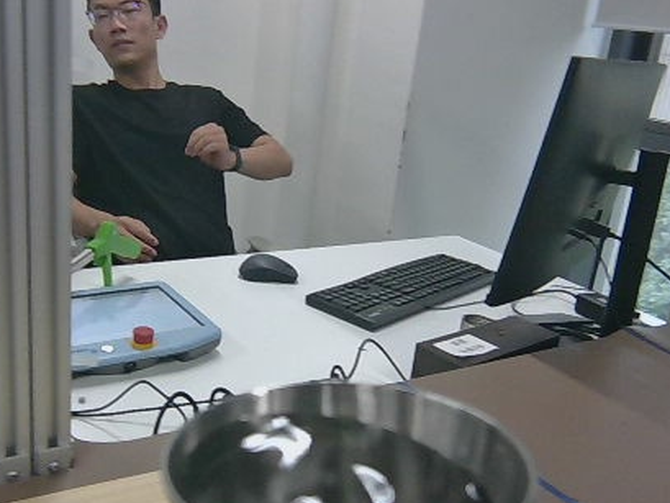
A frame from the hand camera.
Query: i need the depth for the surface at (467, 249)
Roughly is fine. Say it as you would aloud.
Result: one hundred seventy centimetres
Query: What depth would a depth sensor at the camera report for the surface at (624, 94)? Roughly is fine. Say it as you would aloud.
Result: one hundred nine centimetres
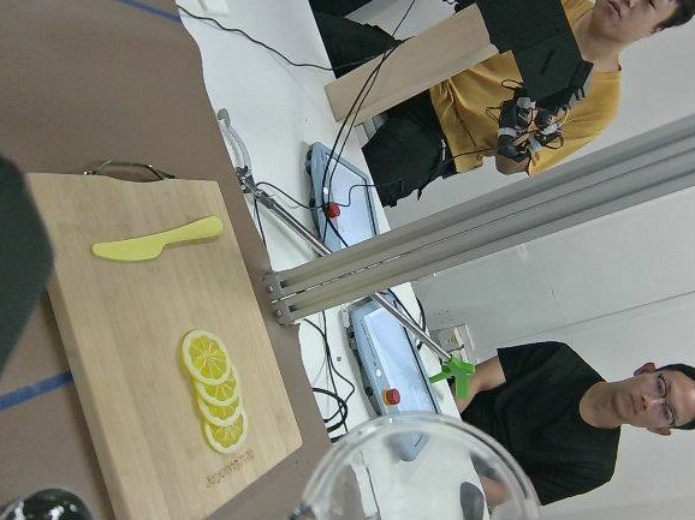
Query: i need the depth for the surface at (229, 161)
Roughly is fine. Say it as you would aloud.
Result: seventy-three centimetres
Query: What depth would a depth sensor at the camera report for the surface at (455, 43)? Roughly is fine. Say it as you would aloud.
Result: one hundred eighteen centimetres
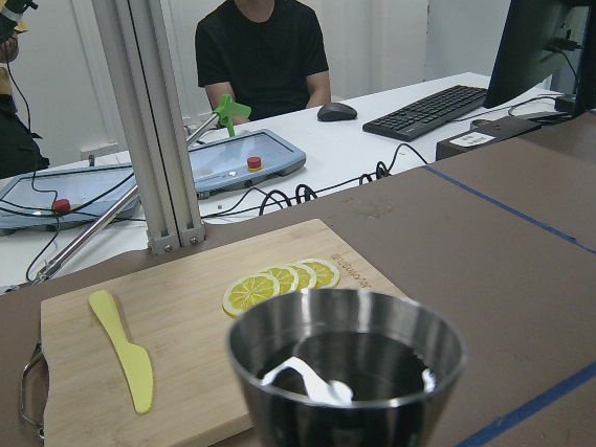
Query: i need the depth for the surface at (294, 380)
Roughly is fine. Say it as you would aloud.
Result: twelve centimetres
Query: What depth would a depth sensor at the camera report for the surface at (7, 148)? Roughly is fine. Say it as you would aloud.
Result: one hundred twenty-four centimetres
